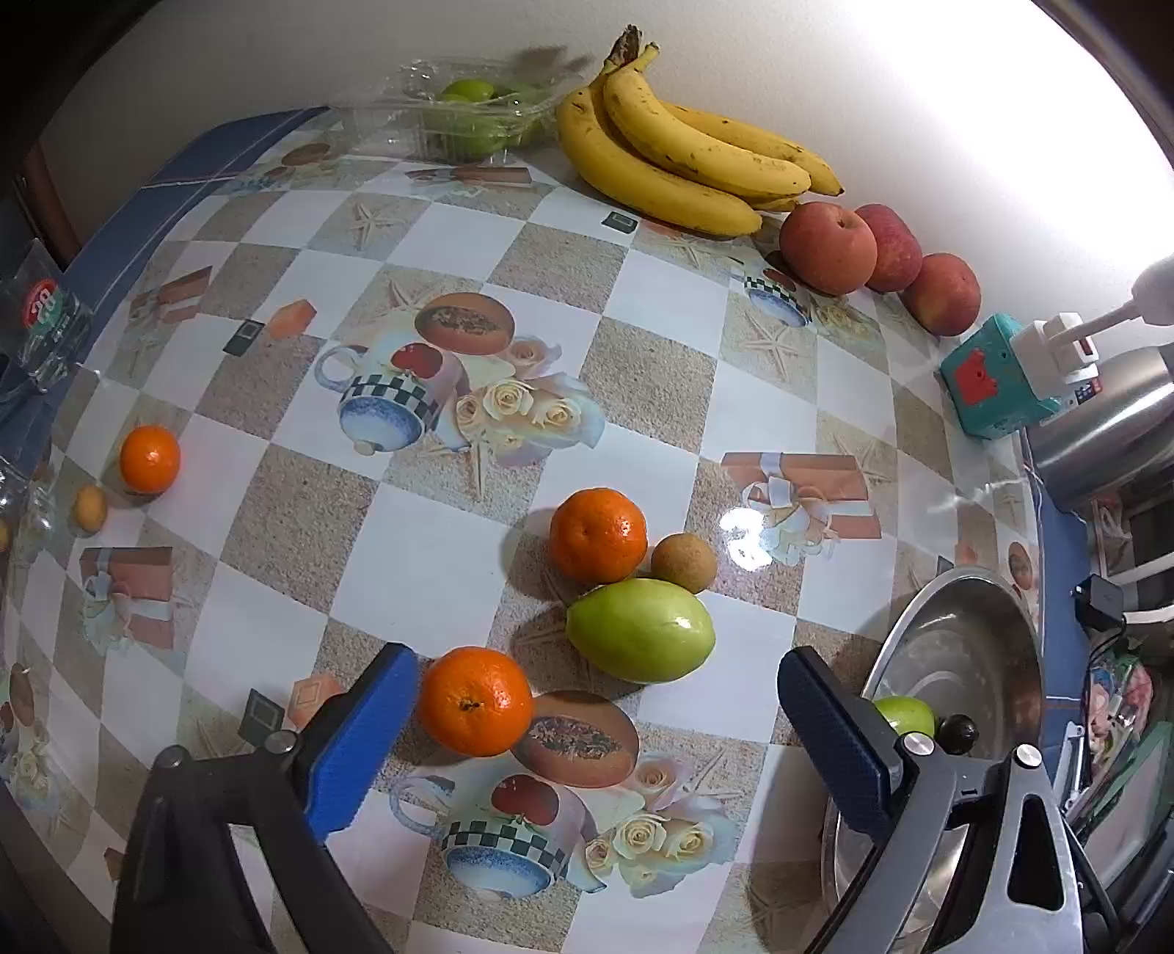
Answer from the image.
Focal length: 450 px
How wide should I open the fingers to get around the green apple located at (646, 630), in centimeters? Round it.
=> Maybe 4 cm.
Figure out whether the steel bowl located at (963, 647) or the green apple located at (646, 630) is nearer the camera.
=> Should be the green apple.
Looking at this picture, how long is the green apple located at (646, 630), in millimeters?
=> About 53 mm, I think.
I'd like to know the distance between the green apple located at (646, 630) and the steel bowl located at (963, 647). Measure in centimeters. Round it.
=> That's roughly 24 cm.
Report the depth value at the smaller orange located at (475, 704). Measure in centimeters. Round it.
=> The depth is 13 cm.
